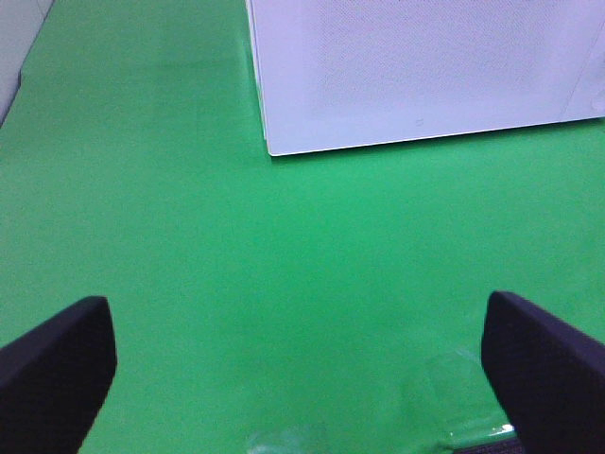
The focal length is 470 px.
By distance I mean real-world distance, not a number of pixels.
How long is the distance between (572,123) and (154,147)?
0.516 meters

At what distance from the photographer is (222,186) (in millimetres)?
528

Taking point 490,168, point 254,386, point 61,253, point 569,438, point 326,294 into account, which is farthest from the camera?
point 490,168

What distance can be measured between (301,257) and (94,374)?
1.151ft

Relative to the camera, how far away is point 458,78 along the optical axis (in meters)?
0.504

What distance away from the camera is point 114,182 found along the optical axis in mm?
541

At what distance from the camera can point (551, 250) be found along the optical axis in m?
0.451

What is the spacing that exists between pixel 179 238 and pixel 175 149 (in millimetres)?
145

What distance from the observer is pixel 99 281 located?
17.58 inches

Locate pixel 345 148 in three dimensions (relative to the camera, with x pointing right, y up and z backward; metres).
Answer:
(0.053, 0.069, -0.552)

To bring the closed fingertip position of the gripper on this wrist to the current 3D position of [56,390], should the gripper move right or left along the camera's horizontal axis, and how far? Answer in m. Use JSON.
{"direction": "left", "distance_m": 0.049}

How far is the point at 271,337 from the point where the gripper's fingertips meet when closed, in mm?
291

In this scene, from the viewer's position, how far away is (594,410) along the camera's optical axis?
81mm

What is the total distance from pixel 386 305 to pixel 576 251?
194 millimetres

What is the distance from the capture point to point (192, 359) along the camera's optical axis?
0.389 m

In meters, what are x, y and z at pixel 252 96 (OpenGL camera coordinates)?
(-0.066, 0.153, -0.648)

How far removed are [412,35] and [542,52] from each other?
149 millimetres

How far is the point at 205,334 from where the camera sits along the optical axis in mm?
404

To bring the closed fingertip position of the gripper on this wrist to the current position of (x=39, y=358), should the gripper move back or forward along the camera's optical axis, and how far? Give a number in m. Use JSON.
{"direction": "back", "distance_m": 0.033}

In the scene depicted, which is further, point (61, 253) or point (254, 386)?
point (61, 253)

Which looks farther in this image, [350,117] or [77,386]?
[350,117]

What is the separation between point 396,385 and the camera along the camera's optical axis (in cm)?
36.7

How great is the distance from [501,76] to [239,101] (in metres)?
0.328

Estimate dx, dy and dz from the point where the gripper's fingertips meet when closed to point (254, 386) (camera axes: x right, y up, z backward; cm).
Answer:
(-3.6, -11.1, -25.1)

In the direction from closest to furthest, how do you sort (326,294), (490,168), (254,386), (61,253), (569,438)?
(569,438), (254,386), (326,294), (61,253), (490,168)

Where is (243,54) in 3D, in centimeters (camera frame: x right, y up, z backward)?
(-8.9, 23.6, -72.7)

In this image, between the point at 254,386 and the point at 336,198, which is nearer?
the point at 254,386
